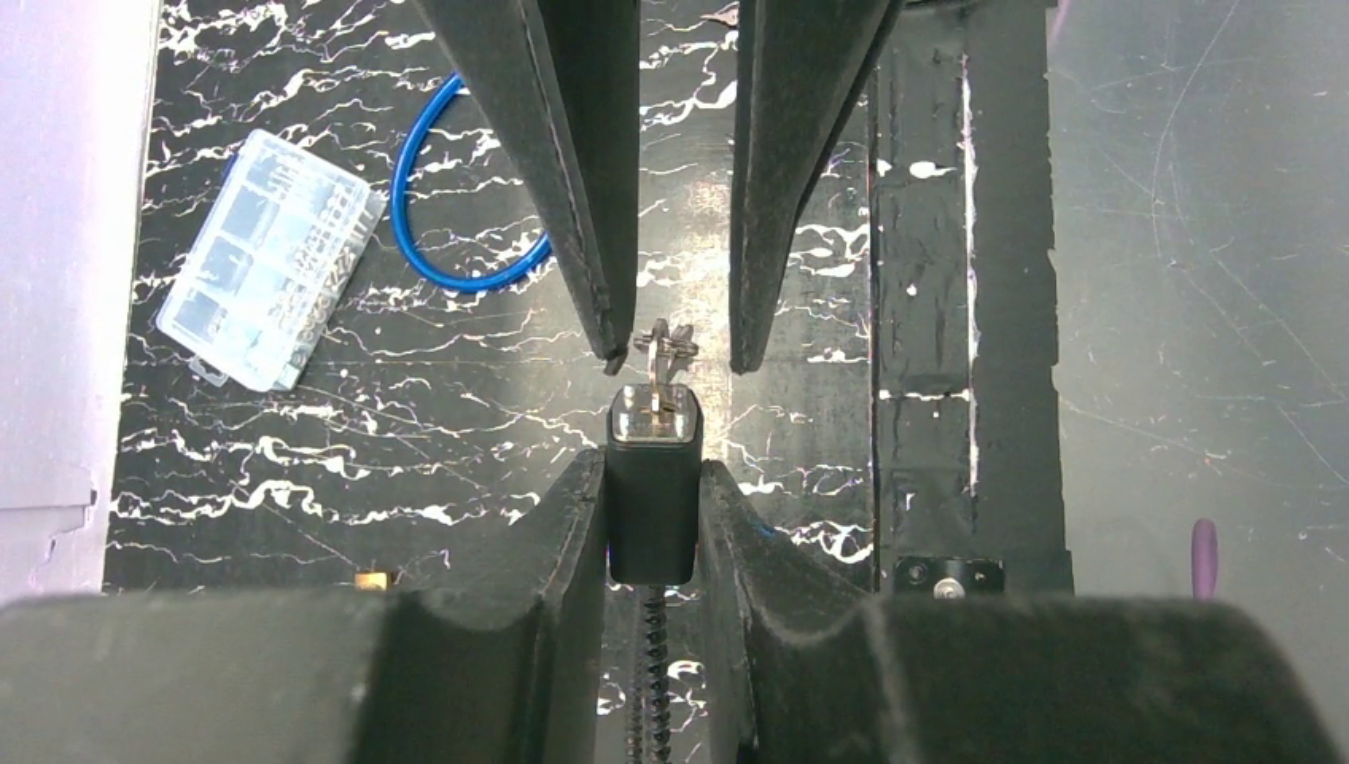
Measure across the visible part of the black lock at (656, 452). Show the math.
Actual size ≈ 1.7 cm
Endpoints: (606, 450), (700, 455)
Size in pixels = √((700 − 606)² + (455 − 450)²) = 94 px
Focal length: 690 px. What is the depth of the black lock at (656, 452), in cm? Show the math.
Distance from the camera = focal length × actual size / size in pixels = 690 × 1.7 / 94 = 12.5 cm
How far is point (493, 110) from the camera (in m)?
0.09
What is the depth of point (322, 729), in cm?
3.3
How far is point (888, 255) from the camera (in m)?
0.50
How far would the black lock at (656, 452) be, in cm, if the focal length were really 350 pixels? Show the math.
Distance from the camera = focal length × actual size / size in pixels = 350 × 1.7 / 94 = 6.3 cm
